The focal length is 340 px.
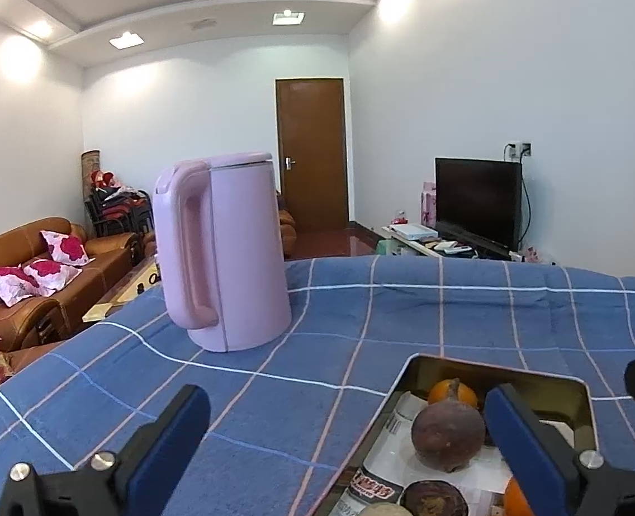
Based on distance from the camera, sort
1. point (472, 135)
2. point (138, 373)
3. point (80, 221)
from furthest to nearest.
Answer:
point (80, 221)
point (472, 135)
point (138, 373)

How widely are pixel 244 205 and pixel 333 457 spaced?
25.1 centimetres

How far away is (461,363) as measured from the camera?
23.9 centimetres

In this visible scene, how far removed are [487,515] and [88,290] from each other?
2.51 meters

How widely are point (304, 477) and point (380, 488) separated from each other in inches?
2.07

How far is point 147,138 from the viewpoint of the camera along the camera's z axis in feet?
12.26

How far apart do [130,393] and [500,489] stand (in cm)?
33.2

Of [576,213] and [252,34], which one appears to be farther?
[252,34]

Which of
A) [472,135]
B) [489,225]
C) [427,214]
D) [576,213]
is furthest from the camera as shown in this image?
[427,214]

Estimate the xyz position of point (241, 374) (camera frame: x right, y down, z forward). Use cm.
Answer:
(-7.7, 11.4, 32.0)

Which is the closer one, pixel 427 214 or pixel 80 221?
pixel 427 214

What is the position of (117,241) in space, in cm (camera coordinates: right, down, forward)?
(-194.7, -19.8, 291.4)

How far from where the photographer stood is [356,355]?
34.0 cm

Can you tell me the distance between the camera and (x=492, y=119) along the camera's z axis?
1665 mm

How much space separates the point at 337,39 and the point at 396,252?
3.32 meters

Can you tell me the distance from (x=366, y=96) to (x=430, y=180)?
1.70m

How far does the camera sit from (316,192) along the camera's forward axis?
4377 millimetres

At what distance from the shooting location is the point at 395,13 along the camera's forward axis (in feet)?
8.34

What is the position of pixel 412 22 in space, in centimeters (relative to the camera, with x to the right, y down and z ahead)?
(73.6, -202.2, 230.9)

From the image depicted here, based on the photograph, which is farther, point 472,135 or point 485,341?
point 472,135

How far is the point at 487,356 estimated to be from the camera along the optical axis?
0.31 meters

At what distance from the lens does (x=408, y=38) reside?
95.31 inches

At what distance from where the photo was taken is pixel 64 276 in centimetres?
189.2
